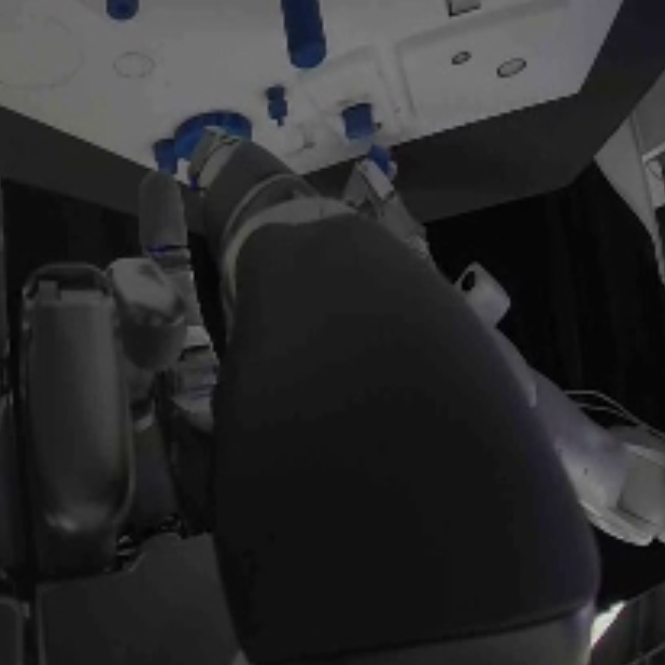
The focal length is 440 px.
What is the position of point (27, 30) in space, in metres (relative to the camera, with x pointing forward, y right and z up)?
(0.152, -0.144, 0.115)

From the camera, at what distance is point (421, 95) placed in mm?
310

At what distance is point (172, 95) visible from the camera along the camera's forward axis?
9.68 inches

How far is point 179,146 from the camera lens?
29.2cm

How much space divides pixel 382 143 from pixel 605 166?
1516mm

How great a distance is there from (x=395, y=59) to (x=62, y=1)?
7.96 inches

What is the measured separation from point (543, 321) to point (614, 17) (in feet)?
3.77

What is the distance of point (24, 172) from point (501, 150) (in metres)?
0.51

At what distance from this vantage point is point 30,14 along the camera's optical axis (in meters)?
0.14

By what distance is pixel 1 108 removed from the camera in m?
0.20

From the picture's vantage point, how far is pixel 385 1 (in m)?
0.21

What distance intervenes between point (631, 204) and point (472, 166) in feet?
4.51

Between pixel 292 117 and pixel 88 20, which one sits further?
pixel 292 117

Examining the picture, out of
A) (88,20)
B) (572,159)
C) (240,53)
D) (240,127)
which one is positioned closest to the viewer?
(88,20)

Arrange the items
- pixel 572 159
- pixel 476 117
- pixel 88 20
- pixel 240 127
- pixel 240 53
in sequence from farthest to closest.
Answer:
pixel 572 159
pixel 476 117
pixel 240 127
pixel 240 53
pixel 88 20

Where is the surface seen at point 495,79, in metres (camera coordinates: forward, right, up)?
(0.301, 0.130, 0.150)

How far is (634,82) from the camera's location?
35.6cm

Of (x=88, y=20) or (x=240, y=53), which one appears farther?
(x=240, y=53)

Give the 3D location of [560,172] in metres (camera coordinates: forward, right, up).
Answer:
(0.633, 0.370, 0.192)

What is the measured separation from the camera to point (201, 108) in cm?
26.9

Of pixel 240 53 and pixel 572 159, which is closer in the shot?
pixel 240 53

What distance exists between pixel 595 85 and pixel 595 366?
113.5cm

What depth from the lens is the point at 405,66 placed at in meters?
0.27
